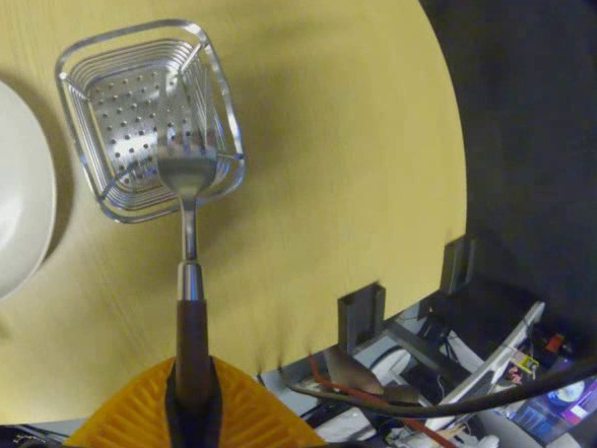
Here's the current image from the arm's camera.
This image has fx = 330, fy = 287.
Q: Which has the larger distance to the camera, the surface at <111, 140> or the surface at <147, 210>? Answer in a sentence.
A: As for the surface at <111, 140> and the surface at <147, 210>, the farther away is the surface at <147, 210>.
Q: Can you tell how far the surface at <231, 177> is from the camera in centimeters? No need to be exact. Answer in a sentence.
A: The depth of the surface at <231, 177> is 26 cm.
Q: I want to know how far the surface at <356, 434> is from the camera. Give it in centimeters. No need to be exact. Answer in a sentence.
A: The estimated depth of the surface at <356, 434> from the camera is 99 cm.
Q: Estimate how far from the lens the surface at <163, 350> is. Give it in centimeters. No need to be exact. Answer in a sentence.
A: From the viewpoint of this photo, the surface at <163, 350> is 27 cm away.
